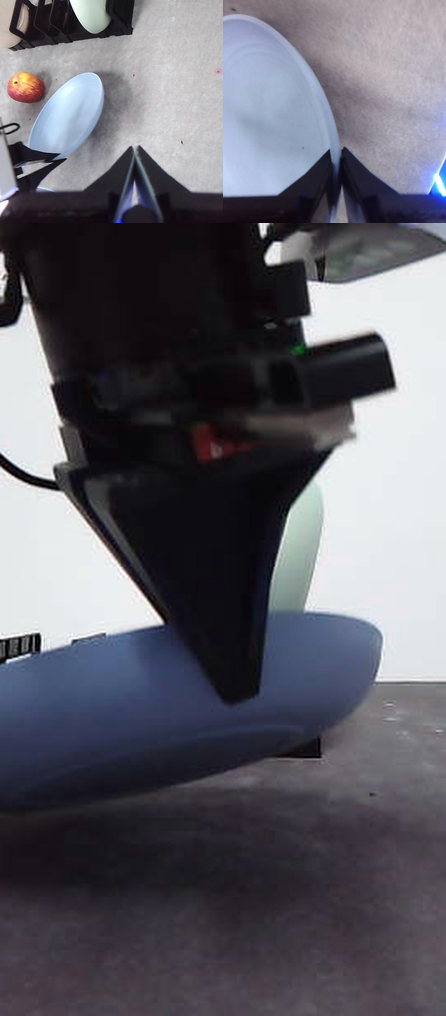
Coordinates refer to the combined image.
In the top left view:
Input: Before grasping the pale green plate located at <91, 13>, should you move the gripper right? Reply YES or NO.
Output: NO
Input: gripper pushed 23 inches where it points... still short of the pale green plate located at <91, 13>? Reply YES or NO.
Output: NO
